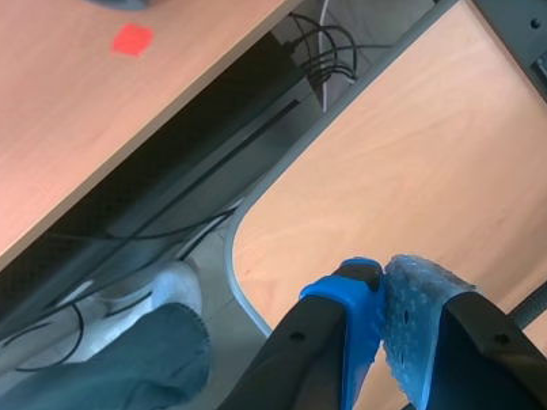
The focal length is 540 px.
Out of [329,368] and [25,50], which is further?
[25,50]

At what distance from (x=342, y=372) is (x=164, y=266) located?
1.032m

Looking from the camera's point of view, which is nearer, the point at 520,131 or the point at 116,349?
the point at 520,131

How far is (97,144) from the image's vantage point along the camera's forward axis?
395mm

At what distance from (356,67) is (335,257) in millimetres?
603

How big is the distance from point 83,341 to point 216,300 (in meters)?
0.263

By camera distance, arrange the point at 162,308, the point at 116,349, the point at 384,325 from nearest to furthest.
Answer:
the point at 384,325
the point at 116,349
the point at 162,308

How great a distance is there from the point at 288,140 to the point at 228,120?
0.240 m

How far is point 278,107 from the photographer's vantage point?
1.905 feet

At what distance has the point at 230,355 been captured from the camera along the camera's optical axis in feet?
3.668

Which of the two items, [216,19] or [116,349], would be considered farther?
[116,349]

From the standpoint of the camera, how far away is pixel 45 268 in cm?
57.8

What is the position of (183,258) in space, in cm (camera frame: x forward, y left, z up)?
(111.9, 18.2, -11.2)

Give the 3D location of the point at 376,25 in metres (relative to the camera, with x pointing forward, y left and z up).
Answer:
(0.964, -0.184, 0.317)

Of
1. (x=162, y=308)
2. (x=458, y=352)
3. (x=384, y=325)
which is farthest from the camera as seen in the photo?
(x=162, y=308)

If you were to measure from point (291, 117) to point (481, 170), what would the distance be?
0.342m

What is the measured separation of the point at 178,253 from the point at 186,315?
0.452 feet

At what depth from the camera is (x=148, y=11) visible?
1.248 feet

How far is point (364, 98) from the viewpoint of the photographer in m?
0.350

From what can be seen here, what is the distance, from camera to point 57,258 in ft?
1.891

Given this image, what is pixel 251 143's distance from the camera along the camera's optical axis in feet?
2.084

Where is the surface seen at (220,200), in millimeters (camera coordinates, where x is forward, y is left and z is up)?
(808, 76, 6)

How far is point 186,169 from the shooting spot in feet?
1.835
